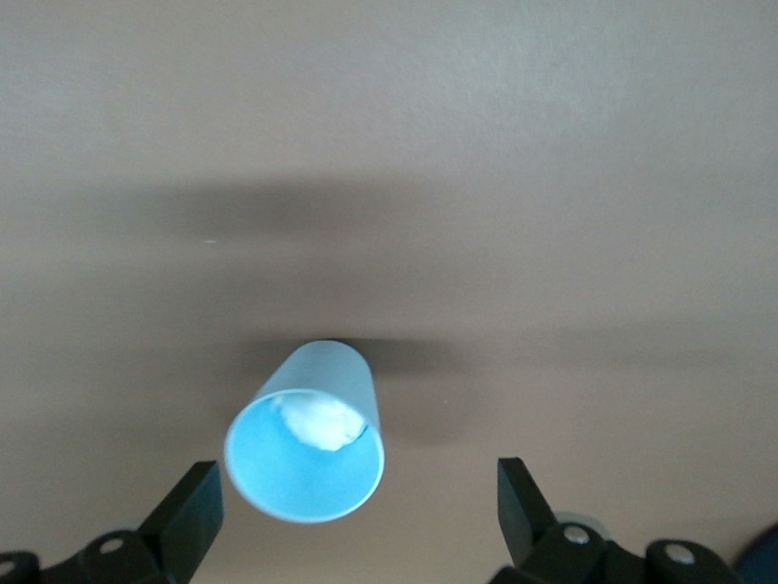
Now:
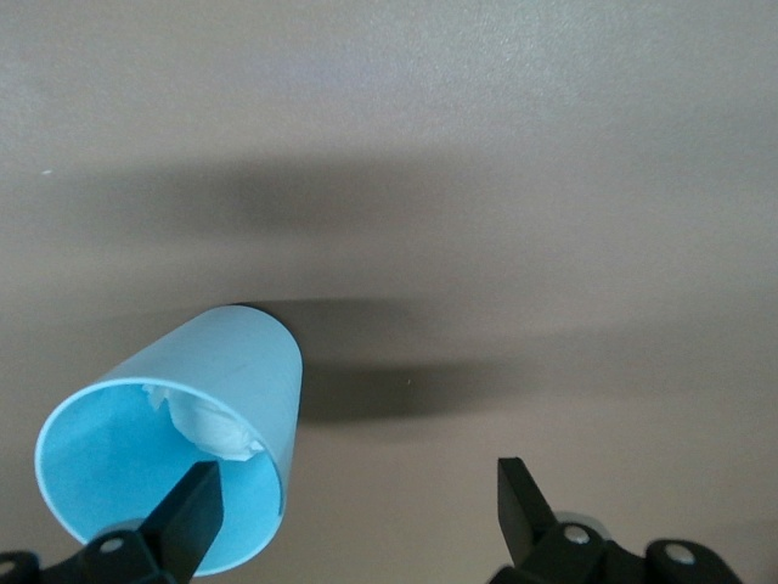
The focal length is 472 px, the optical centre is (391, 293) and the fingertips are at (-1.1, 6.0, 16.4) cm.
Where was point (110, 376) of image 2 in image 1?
[262, 394]
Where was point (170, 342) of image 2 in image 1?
[290, 367]
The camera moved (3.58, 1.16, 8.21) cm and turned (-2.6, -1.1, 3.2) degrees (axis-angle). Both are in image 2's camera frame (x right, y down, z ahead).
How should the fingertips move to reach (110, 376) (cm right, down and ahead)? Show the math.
Same point in image 1: (262, 394)
Lens distortion: small
Corrected for the turn = (262, 394) rotated by (2.6, 1.1, -3.2) degrees = (278, 378)
Parallax in x = 278 - 110 = 168 px
Pixels from centre = 278 - 391 = -113 px
Depth = (focal length × move right - pixels from centre × move ahead) / parallax = (472 × 3.58 - (-113) × 8.21) / 168 = (1689.76 - (-927.73)) / 168 = 2617.49 / 168 = 15.6 cm
Right of the camera = (x - centre x) × depth / focal length = (110 - 391) × 15.6 / 472 = -9.3 cm
Down from the camera = (y - centre y) × depth / focal length = (376 - 293) × 15.6 / 472 = 2.7 cm
Offset = (right, down, depth) - fingertips = (-9.3, 2.7, 15.6) - (-1.1, 6.0, 16.4) = (-8.2, -3.3, -0.8) cm
If I closed now, would that point be between the fingertips? no
